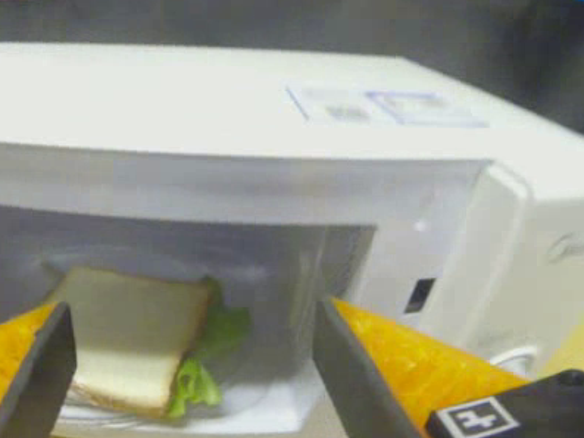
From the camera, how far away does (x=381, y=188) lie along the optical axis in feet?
0.57

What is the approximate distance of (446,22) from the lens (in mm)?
506

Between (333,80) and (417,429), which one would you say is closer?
(417,429)

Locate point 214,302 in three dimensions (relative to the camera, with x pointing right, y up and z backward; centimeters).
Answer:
(-5.4, -7.0, -33.6)

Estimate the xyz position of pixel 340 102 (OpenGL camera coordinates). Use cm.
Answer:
(2.6, 6.7, -23.6)

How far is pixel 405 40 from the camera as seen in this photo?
51.1 centimetres

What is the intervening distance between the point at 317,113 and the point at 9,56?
26.0 cm

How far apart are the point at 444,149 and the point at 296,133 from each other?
0.198ft

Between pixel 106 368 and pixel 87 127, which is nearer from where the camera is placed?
pixel 87 127

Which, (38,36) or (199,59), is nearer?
(199,59)

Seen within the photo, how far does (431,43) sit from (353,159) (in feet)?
1.44

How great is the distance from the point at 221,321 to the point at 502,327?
20.2cm

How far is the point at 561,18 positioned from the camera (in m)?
0.52

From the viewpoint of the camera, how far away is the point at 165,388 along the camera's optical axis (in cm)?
24.2

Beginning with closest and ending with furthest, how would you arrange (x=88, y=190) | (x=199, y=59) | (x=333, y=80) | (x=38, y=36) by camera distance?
(x=88, y=190), (x=333, y=80), (x=199, y=59), (x=38, y=36)

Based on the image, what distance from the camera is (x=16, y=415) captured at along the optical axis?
86 millimetres

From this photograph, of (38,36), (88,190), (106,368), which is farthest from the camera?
(38,36)

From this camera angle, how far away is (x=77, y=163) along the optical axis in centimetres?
14.8

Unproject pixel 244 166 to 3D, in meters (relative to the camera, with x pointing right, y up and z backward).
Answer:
(-0.016, 0.020, -0.158)

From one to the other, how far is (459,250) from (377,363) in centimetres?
9.0

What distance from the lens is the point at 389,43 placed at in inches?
20.13

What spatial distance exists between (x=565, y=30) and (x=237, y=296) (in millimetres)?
582

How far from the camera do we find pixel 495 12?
507 millimetres
